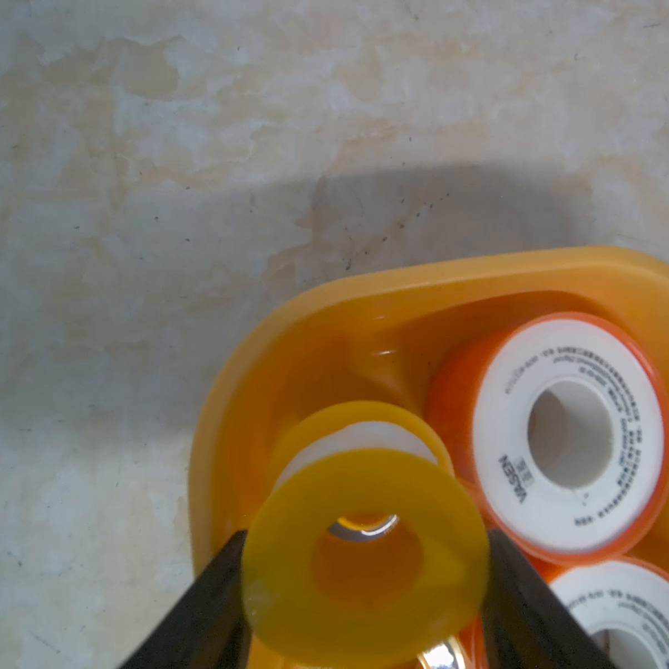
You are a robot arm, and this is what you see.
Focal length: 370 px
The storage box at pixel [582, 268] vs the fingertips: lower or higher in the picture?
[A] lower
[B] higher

B

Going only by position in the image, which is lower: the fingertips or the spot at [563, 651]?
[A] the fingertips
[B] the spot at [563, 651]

B

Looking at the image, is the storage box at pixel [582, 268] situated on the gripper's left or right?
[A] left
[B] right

B

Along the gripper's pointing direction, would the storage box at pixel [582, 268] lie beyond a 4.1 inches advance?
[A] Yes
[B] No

B

